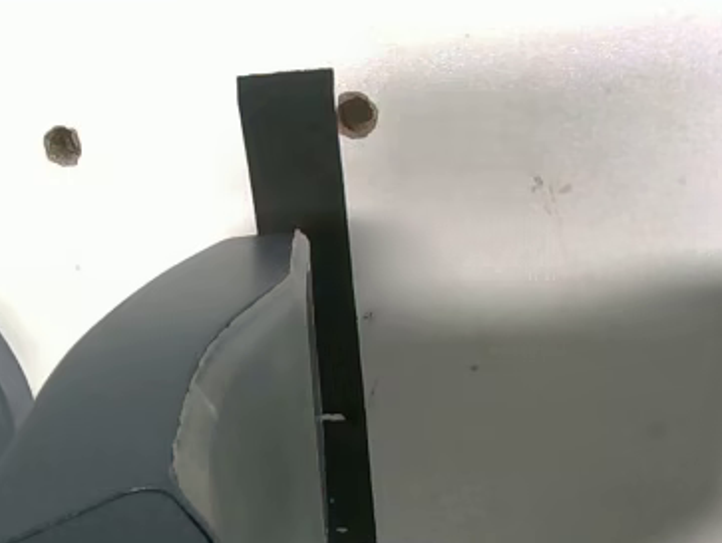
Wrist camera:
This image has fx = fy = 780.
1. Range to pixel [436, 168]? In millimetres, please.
approx. 165 mm
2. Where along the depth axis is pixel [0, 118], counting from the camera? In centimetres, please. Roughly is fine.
approx. 16 cm
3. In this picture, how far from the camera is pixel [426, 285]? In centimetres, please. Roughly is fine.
approx. 17 cm
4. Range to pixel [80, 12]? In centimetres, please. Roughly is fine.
approx. 16 cm
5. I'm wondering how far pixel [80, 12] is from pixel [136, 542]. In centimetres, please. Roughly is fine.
approx. 12 cm
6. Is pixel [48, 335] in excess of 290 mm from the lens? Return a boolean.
false
